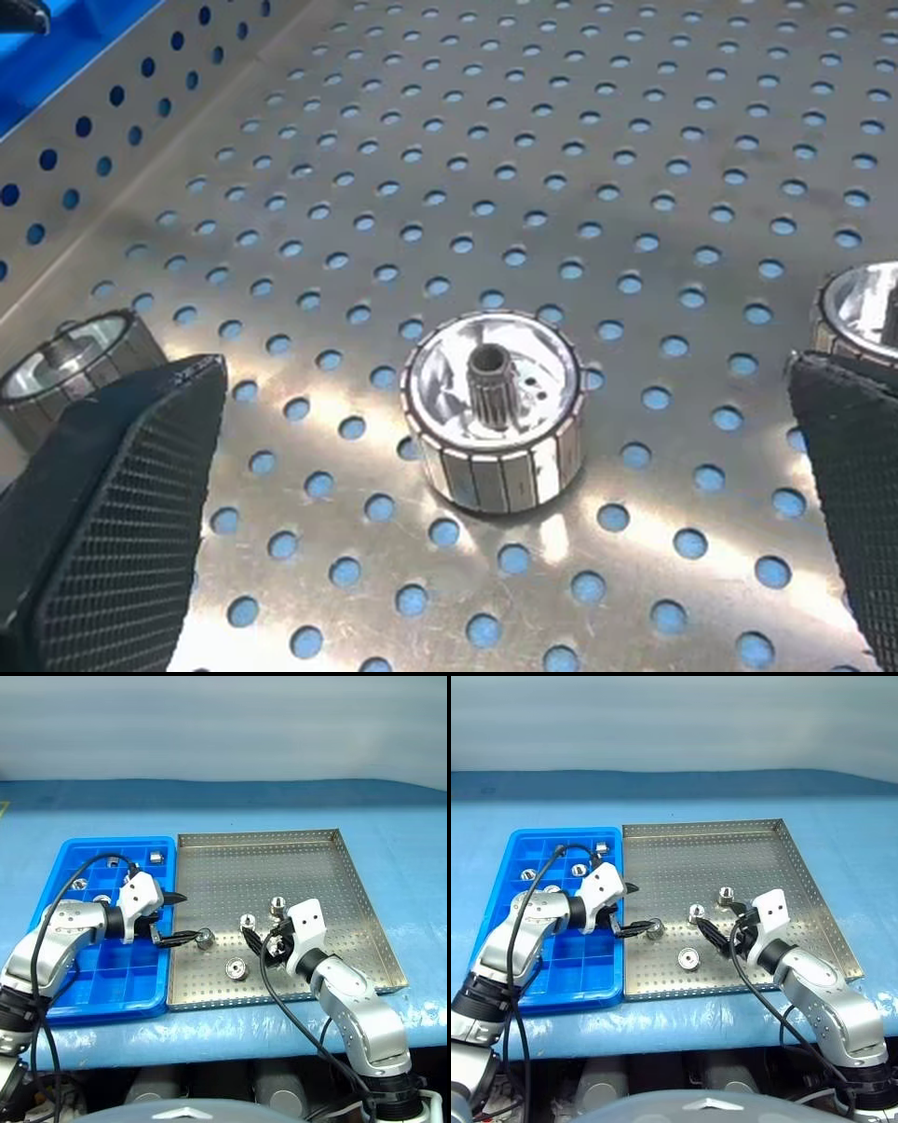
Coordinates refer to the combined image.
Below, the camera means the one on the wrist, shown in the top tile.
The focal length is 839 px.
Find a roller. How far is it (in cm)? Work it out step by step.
Pixel: (491, 407)
Endpoints: (487, 316), (501, 513)
Apparent size = √((501 - 487)² + (513 - 316)²) = 197 px
Real size ≈ 4.4 cm
Depth = focal length × real size / apparent size = 839 × 4.4 / 197 = 18.7 cm
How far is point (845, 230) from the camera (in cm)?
22.7
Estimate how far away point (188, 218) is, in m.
0.274
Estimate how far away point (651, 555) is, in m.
0.176
